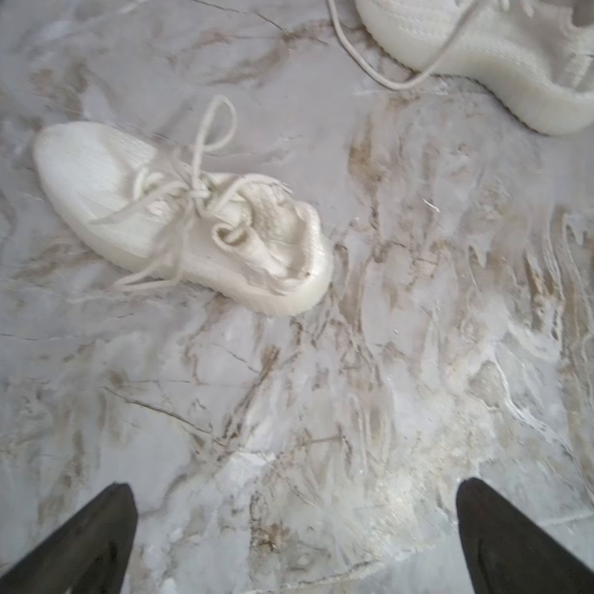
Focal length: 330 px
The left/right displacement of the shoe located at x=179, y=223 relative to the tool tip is 7.8 centimeters left.
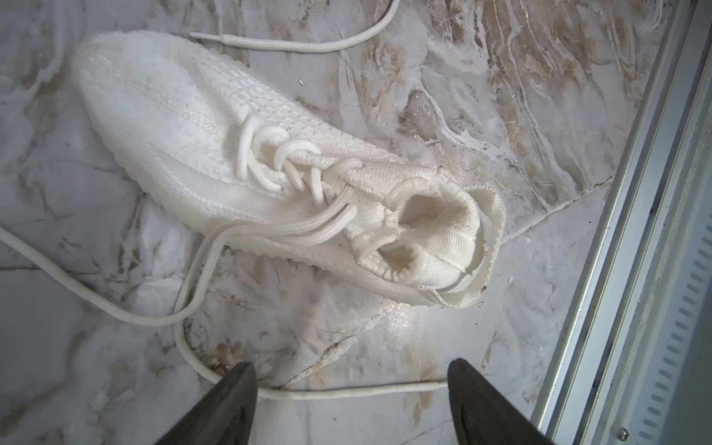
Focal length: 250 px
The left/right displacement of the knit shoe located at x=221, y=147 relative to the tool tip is 6.7 centimeters left.
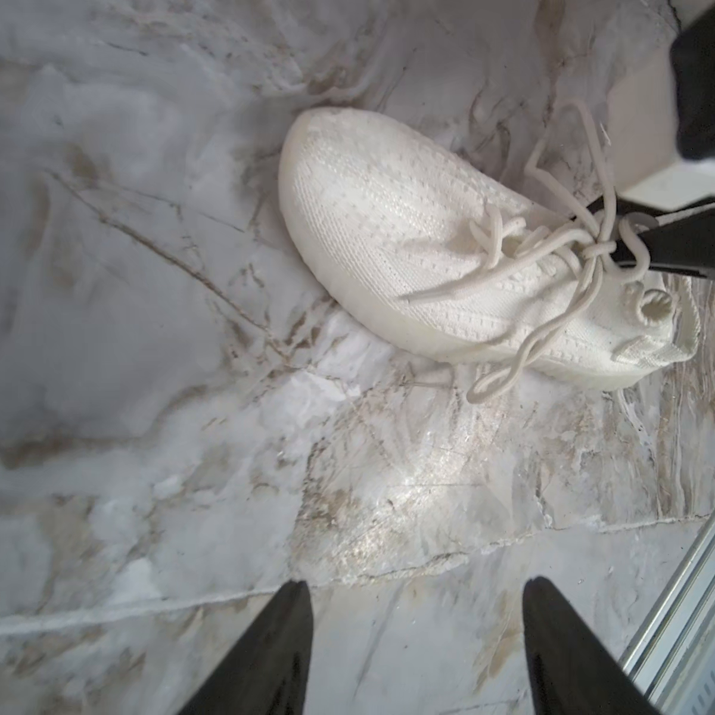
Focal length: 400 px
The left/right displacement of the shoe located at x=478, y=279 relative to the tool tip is 2.7 centimeters right.
